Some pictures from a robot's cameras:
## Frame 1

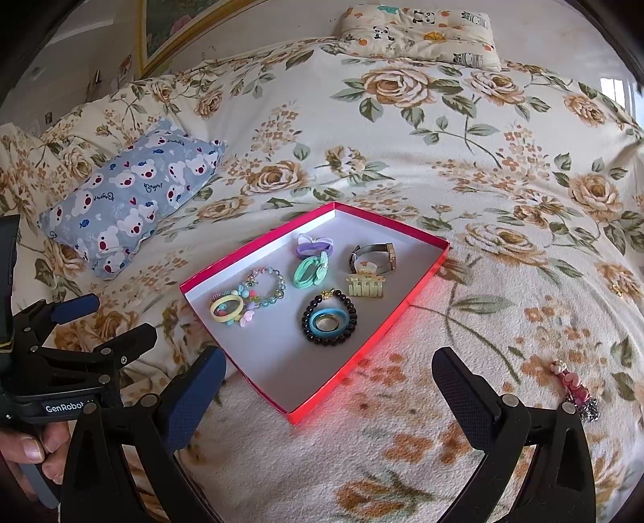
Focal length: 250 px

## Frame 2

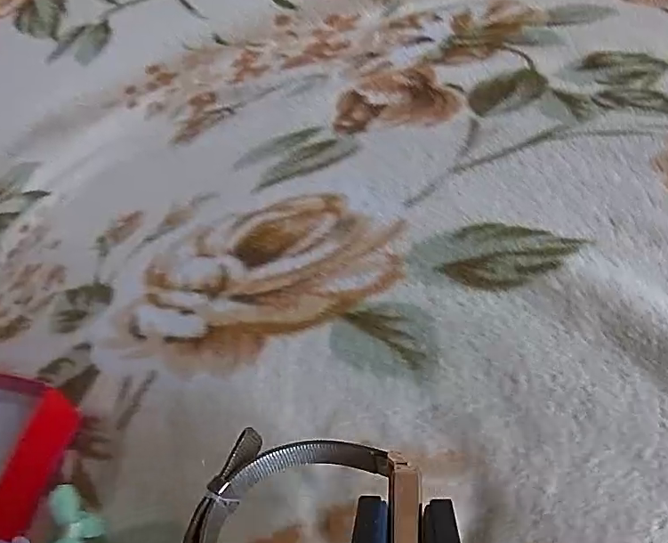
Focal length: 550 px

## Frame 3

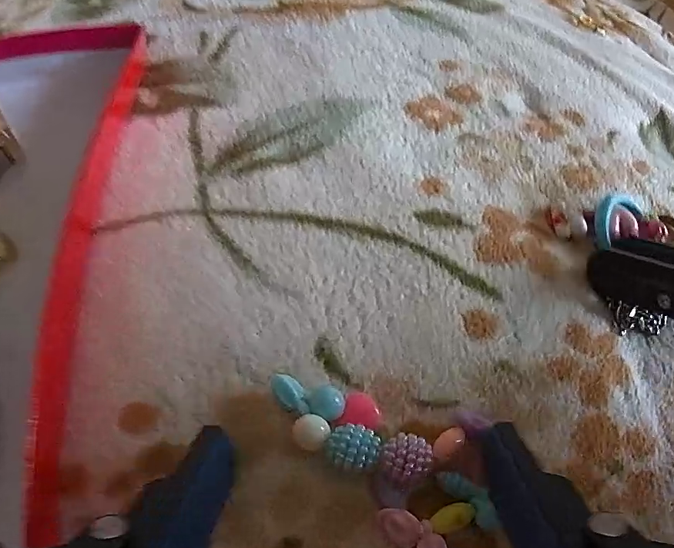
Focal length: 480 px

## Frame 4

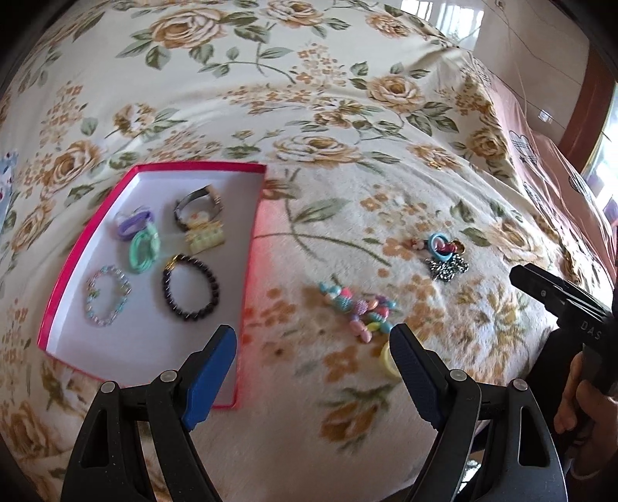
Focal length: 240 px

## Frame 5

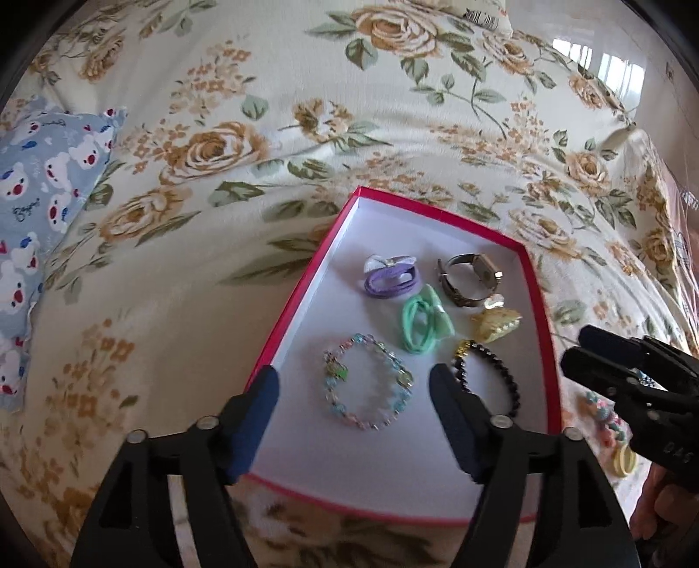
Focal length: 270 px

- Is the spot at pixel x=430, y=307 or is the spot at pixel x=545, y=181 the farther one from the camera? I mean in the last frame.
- Between the spot at pixel x=430, y=307 and the spot at pixel x=545, y=181, the one lying at greater depth is the spot at pixel x=545, y=181.
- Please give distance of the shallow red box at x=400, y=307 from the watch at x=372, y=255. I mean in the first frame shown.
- The actual distance between the shallow red box at x=400, y=307 and the watch at x=372, y=255 is close to 118 millimeters.
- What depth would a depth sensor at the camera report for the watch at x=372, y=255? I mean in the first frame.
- The z-distance from the camera to the watch at x=372, y=255 is 330 millimeters.
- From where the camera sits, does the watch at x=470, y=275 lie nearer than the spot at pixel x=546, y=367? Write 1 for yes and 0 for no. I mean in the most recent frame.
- 0
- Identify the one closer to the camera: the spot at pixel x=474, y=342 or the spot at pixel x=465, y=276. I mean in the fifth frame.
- Measured from the camera, the closer of the spot at pixel x=474, y=342 and the spot at pixel x=465, y=276 is the spot at pixel x=474, y=342.
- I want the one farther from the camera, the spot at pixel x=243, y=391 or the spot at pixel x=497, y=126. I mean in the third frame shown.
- When the spot at pixel x=243, y=391 and the spot at pixel x=497, y=126 are compared by camera distance, the farther is the spot at pixel x=497, y=126.
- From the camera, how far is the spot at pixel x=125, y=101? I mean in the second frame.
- The spot at pixel x=125, y=101 has a depth from the camera of 450 millimeters.
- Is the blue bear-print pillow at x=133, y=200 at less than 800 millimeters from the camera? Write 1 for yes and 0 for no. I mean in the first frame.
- 1
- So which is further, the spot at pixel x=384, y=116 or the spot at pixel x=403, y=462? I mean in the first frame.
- Of the spot at pixel x=384, y=116 and the spot at pixel x=403, y=462, the more remote from the camera is the spot at pixel x=384, y=116.
